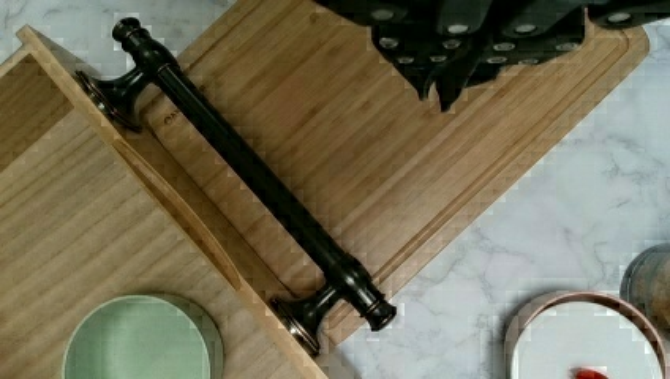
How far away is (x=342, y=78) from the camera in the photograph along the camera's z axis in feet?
1.484

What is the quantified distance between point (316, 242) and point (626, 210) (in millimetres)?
285

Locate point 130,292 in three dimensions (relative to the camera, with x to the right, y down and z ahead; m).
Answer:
(-0.184, 0.094, 0.425)

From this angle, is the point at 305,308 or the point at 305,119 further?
the point at 305,119

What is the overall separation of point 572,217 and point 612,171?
0.182 ft

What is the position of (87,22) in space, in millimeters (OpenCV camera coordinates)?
(-248, -157, 476)

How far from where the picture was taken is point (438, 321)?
0.437 meters

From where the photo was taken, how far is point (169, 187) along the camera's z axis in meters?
0.358

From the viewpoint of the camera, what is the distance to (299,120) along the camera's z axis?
0.450m

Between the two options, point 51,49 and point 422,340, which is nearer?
point 51,49

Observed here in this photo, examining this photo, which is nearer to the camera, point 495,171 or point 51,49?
point 51,49

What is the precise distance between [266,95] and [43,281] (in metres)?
0.257

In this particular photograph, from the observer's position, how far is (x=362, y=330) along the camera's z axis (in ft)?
1.444

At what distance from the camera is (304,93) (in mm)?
452

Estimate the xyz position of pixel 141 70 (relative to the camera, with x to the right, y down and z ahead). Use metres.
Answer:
(-0.162, -0.092, 0.394)

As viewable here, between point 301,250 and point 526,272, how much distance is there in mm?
203

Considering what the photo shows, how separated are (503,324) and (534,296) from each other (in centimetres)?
3.8

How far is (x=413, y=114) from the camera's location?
0.445 metres

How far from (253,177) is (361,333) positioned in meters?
0.178

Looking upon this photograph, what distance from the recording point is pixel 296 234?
36.3cm

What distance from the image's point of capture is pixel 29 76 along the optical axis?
0.380m
